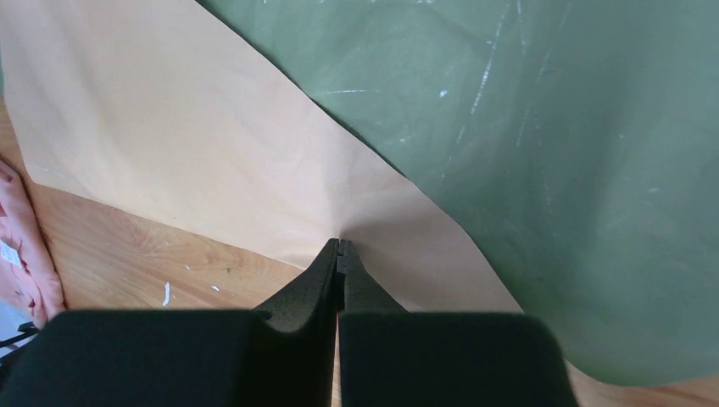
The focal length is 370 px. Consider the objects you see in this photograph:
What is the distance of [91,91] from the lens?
21.2cm

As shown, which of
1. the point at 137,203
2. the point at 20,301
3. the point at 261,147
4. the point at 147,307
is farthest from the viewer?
the point at 20,301

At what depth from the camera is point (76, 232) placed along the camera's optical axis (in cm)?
32.2

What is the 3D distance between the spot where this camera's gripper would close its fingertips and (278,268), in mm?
50

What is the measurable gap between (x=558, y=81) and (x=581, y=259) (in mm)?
51

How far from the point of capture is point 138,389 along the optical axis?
0.029 m

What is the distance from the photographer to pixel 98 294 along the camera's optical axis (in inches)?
14.05

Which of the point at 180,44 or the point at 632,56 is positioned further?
the point at 180,44

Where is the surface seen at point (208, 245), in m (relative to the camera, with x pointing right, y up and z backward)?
(-0.086, -0.026, -0.211)

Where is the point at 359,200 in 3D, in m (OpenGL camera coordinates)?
(0.001, 0.000, -0.139)

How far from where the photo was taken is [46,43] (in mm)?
217

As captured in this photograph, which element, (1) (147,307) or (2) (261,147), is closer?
(2) (261,147)

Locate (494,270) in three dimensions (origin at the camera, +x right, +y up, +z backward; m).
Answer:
(0.046, -0.023, -0.121)

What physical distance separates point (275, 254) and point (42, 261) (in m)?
0.361

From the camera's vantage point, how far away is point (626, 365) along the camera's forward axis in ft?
0.361

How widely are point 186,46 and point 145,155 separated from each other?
0.265ft

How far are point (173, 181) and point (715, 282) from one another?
0.224 m

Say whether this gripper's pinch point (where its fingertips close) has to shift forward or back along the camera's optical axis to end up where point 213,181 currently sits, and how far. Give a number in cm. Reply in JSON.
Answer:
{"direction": "forward", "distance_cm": 3.4}

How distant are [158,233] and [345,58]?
0.607 ft

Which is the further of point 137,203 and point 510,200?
point 137,203

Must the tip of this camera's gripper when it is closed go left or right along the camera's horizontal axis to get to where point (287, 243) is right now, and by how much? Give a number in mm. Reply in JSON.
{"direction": "left", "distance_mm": 27}

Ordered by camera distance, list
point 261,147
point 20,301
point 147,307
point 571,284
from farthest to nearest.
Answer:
point 20,301
point 147,307
point 261,147
point 571,284

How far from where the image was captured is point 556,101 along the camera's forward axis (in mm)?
94

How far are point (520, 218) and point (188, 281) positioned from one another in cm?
21.4

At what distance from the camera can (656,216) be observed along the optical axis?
0.302 feet

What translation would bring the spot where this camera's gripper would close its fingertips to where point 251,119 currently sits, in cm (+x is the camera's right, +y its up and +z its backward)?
(-3.8, 5.4, -0.4)

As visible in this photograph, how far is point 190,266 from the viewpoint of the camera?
0.232 m
